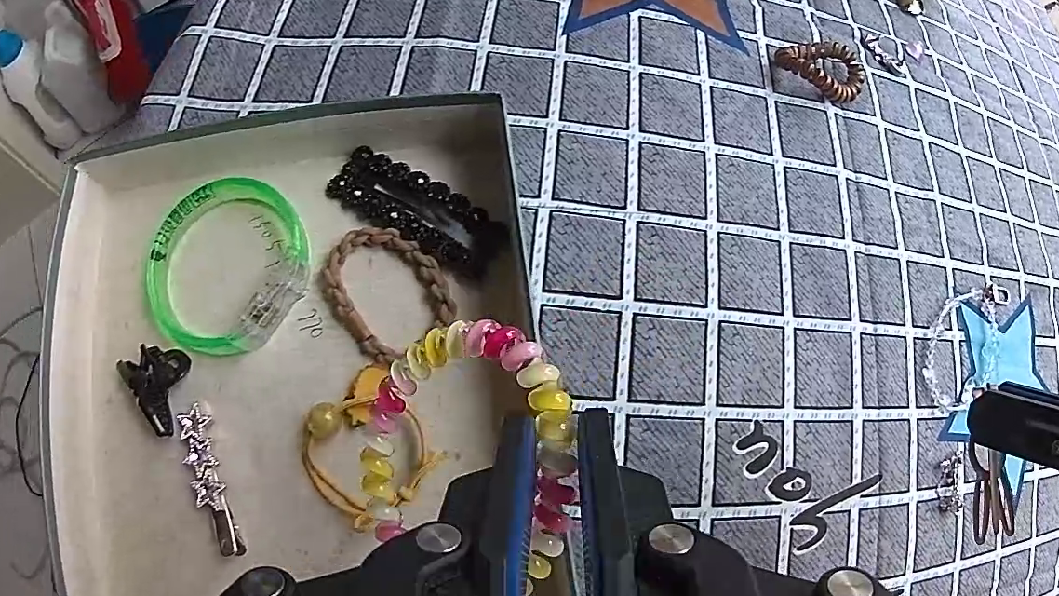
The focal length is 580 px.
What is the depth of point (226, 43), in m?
0.257
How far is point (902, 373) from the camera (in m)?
0.256
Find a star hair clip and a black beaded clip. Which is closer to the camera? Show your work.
Star hair clip: pixel (192, 422), depth ≈ 19.5 cm
Black beaded clip: pixel (378, 186), depth ≈ 24.1 cm
Depths: 19.5 < 24.1
Closer: star hair clip
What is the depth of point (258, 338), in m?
0.210
